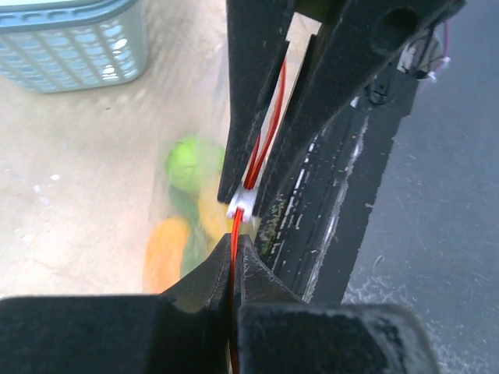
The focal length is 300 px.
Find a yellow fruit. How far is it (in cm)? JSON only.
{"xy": [168, 238], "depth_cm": 35.9}
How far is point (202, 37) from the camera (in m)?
0.398
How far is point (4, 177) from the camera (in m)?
0.331
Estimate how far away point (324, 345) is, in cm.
3.0
